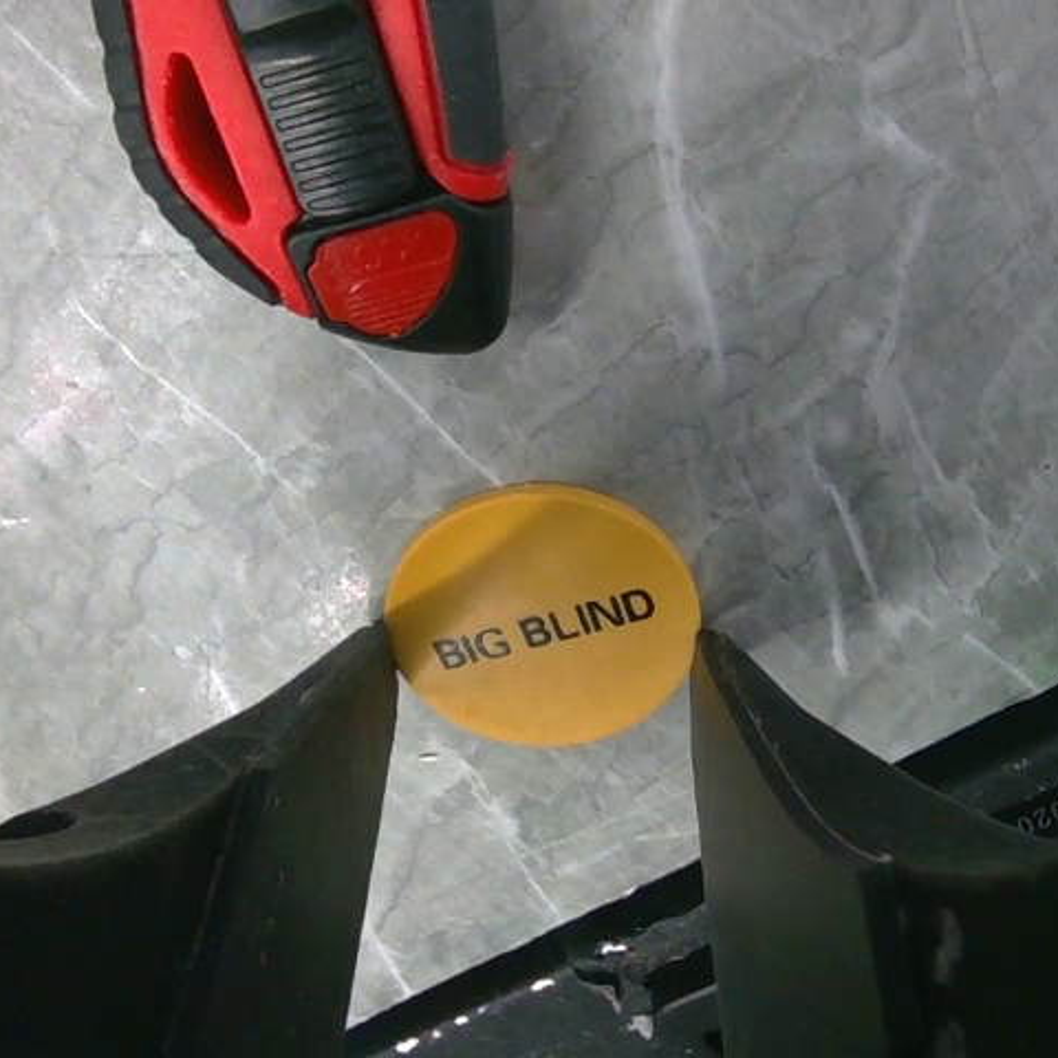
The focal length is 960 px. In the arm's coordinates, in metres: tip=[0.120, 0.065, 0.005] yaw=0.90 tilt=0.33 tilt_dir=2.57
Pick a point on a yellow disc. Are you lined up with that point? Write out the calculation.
Yellow disc: pixel (543, 611)
Spot straight below the gripper: (540, 644)
Gap right in the image ≈ 0.001 m
Gap up in the image ≈ 0.007 m
Image right, in the arm's axes = (cos(yaw), sin(yaw)) = (cos(0.90), sin(0.90)) = (0.622, 0.783)
Image up, in the arm's axes = (-sin(yaw), cos(yaw)) = (-0.783, 0.622)
Move = gap right × image right + gap up × image up = 0.001 × (0.622, 0.783) + 0.007 × (-0.783, 0.622) = (-0.005, 0.005) m
Goal = tip + move = (0.120, 0.065) + (-0.005, 0.005) = (0.115, 0.070) m
Length of the move = √((-0.005)² + 0.005²) = 0.007 m
Lined up (within 0.02 m)? 0.007 < 0.02, so yes
